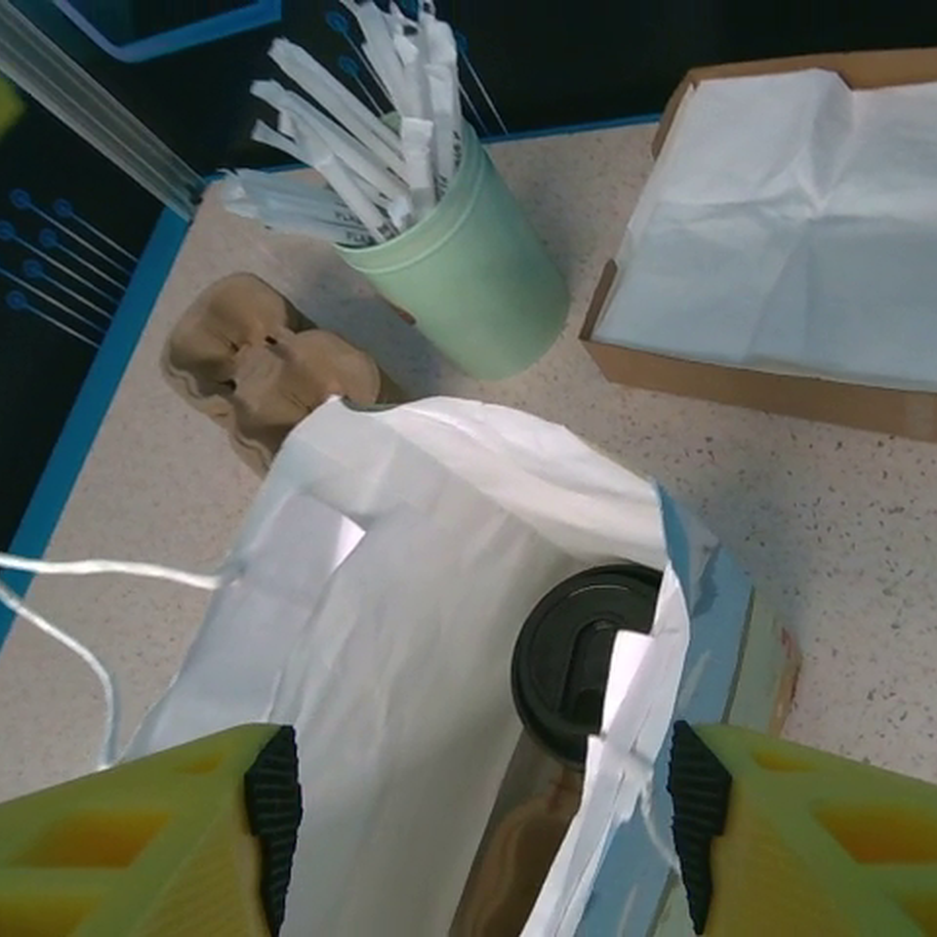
in camera coordinates (x right, y down, z forward), what is the position of the black round lid? use cm.
=> 3.8, 7.6, 32.0
